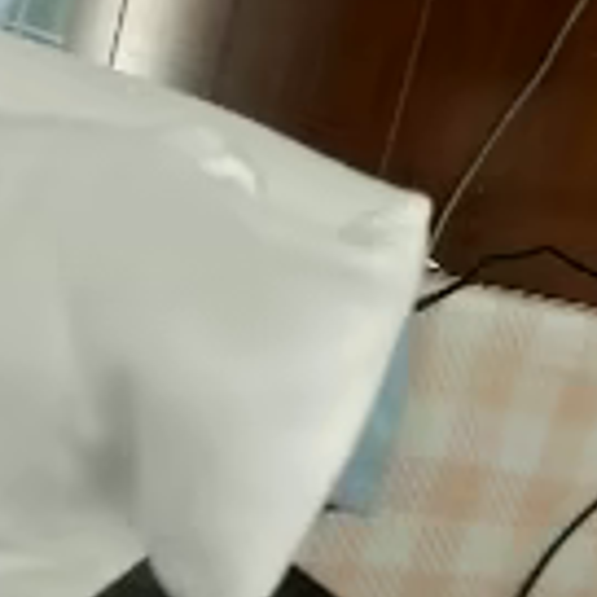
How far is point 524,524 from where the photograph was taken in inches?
27.02

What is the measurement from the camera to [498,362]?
2.152ft

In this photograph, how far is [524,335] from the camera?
0.66 meters

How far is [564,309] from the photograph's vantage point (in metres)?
0.68

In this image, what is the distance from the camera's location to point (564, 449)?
27.33 inches

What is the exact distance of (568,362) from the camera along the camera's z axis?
685mm

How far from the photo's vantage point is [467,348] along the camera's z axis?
2.107 feet

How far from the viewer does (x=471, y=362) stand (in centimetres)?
64.5
